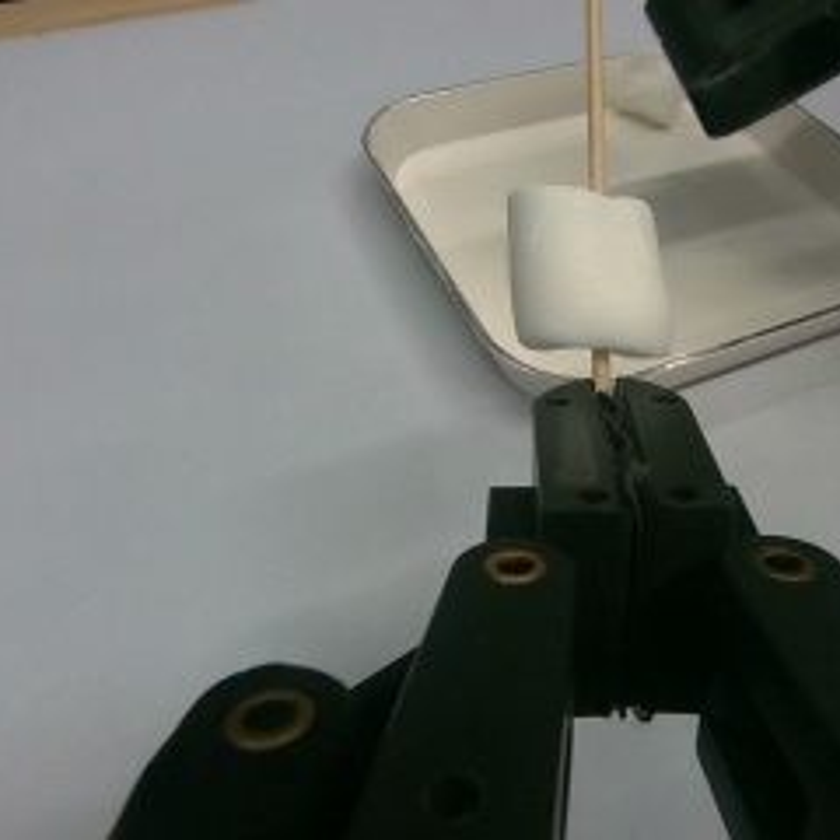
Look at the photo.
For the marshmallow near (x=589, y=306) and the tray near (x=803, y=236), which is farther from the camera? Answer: the tray
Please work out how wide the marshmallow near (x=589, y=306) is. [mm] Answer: 26 mm
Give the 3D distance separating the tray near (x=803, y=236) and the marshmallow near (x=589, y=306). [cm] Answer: 15.1 cm
